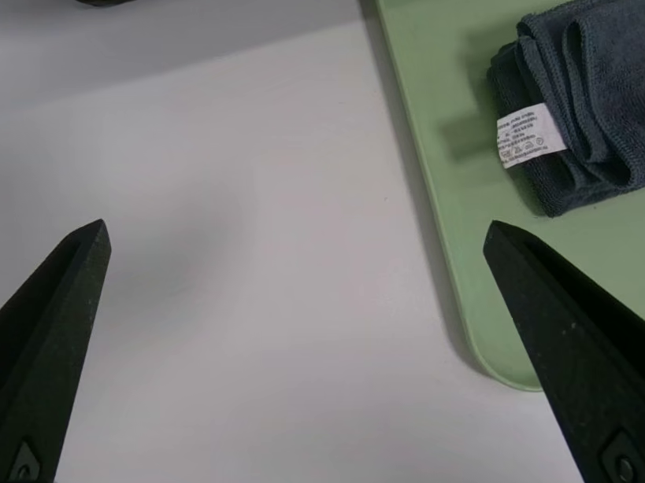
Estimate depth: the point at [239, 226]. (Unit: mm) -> 289
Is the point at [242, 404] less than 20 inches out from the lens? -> Yep
